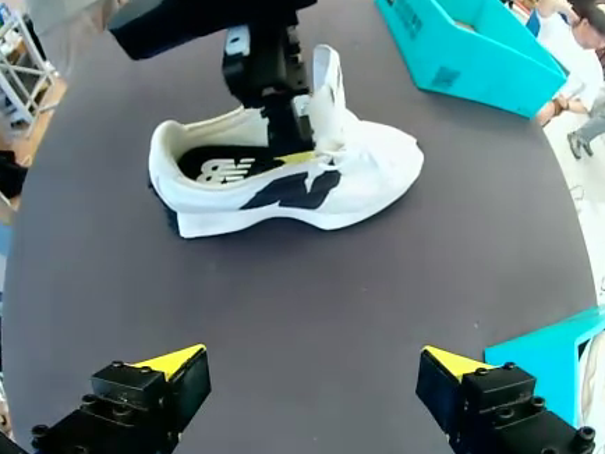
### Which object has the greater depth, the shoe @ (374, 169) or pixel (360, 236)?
pixel (360, 236)

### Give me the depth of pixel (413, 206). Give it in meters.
0.342 meters

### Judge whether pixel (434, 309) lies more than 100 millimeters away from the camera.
yes

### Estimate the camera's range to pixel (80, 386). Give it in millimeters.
223 millimeters

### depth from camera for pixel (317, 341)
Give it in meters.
0.275 meters

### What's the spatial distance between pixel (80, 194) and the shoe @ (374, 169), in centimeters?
36.6 centimeters

